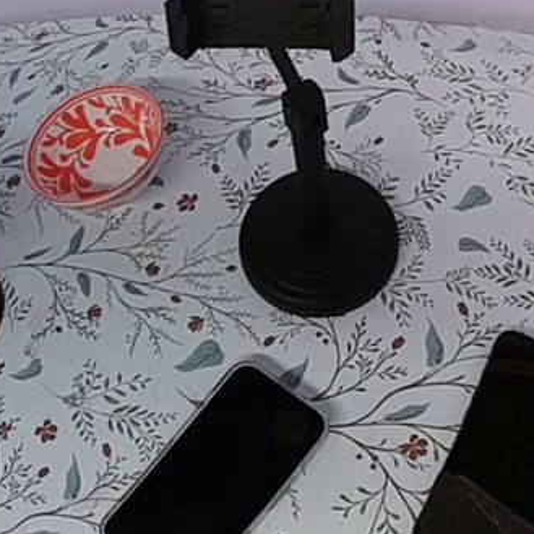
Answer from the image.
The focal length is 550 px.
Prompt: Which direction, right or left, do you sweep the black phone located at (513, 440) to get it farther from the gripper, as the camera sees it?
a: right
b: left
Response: a

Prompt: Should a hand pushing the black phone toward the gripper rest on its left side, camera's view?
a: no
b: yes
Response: a

